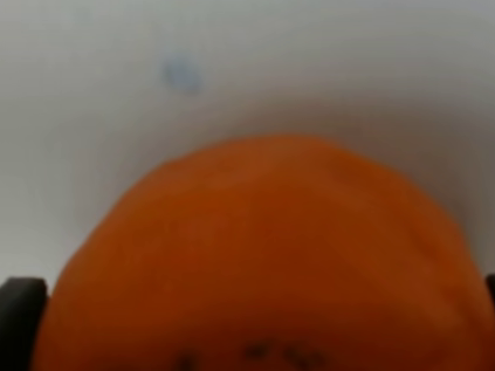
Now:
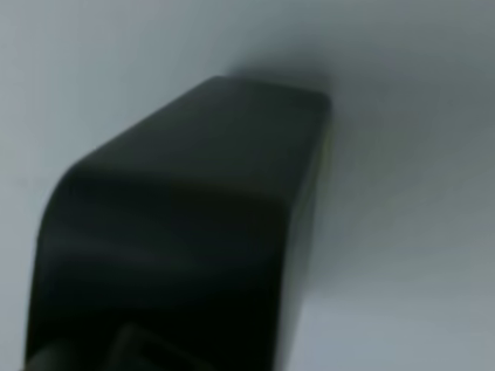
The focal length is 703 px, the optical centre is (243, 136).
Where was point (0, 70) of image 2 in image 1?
out of view
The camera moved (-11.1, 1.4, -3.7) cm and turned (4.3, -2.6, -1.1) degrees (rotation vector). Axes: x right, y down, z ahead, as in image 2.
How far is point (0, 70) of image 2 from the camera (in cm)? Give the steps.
Same point in image 1: out of view, so can't triangulate
Depth ≈ 20.4 cm
